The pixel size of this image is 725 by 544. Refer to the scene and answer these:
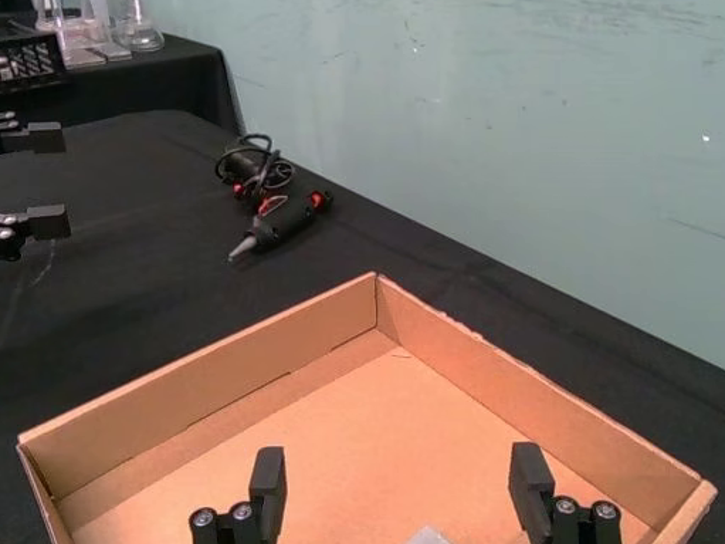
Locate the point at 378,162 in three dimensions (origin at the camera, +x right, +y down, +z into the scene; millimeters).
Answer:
(27, -187, 957)

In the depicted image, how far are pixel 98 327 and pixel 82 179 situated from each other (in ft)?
0.901

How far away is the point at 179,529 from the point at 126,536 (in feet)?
0.074

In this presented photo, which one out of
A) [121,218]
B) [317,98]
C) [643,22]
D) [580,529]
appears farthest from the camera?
[317,98]

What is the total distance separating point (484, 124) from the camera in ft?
2.445

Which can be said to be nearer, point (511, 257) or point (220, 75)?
point (511, 257)

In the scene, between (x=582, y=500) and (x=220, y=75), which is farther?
(x=220, y=75)

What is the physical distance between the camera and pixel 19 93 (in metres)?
0.981

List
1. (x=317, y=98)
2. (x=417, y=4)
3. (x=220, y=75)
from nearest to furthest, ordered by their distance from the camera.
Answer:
1. (x=417, y=4)
2. (x=317, y=98)
3. (x=220, y=75)

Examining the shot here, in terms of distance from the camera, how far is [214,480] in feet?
0.865

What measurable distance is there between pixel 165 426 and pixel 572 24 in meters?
0.573

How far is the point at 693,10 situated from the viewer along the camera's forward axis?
50.8 cm

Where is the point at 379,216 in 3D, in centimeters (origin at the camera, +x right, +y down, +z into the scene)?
(1.5, -4.9, 49.6)

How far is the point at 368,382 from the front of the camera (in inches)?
12.56

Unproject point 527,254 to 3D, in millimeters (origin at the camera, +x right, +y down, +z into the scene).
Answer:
(227, -24, 774)

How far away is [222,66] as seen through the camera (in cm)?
124.6

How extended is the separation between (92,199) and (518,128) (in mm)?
502

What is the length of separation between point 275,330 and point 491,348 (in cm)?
11.5

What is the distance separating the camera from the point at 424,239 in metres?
0.459

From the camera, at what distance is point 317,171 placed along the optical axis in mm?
1118

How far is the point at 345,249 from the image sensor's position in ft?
1.474

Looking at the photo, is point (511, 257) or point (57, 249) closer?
point (57, 249)

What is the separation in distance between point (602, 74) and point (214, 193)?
1.398 ft
